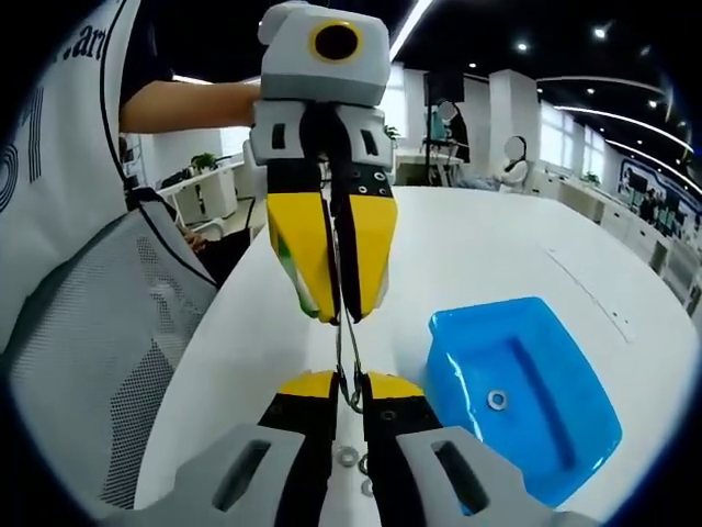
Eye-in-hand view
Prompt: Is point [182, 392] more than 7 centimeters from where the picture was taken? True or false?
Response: true

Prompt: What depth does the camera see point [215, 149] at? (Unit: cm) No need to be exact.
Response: I'd say 355 centimeters.

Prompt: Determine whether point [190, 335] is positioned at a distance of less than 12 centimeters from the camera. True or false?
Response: false

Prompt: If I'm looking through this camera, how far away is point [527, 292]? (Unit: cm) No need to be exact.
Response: Somewhere near 25 centimeters.

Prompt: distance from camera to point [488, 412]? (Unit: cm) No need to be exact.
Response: The camera is 13 centimeters from point [488, 412].

